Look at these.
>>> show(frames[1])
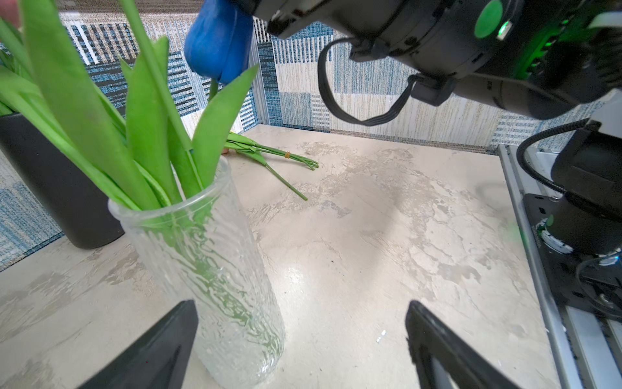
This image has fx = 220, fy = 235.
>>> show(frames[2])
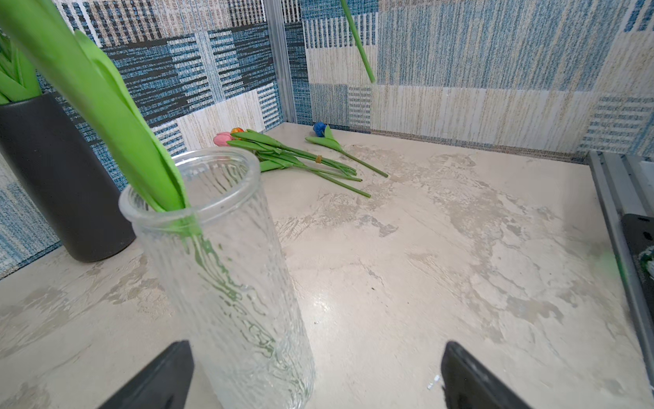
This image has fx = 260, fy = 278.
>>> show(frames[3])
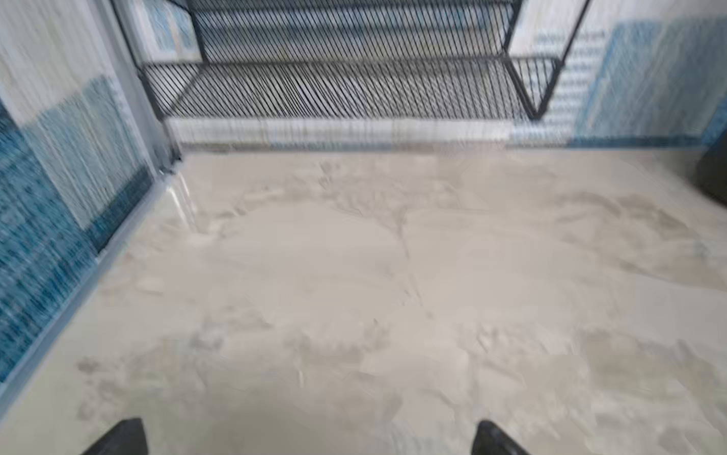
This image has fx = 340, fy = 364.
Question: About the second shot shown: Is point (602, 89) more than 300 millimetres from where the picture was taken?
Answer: Yes

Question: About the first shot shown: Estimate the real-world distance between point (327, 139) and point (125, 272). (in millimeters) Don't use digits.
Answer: Five hundred forty-five millimetres

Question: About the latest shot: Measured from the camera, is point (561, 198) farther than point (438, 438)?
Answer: Yes

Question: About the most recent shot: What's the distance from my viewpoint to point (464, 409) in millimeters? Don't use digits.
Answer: Two hundred three millimetres

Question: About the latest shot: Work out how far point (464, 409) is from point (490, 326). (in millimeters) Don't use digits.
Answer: Sixty millimetres

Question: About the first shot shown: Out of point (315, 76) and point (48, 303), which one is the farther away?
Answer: Point (315, 76)

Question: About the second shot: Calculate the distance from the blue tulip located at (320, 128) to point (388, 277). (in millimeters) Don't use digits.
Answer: Four hundred eighty millimetres

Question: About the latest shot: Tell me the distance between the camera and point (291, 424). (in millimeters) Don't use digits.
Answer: One hundred eighty-nine millimetres

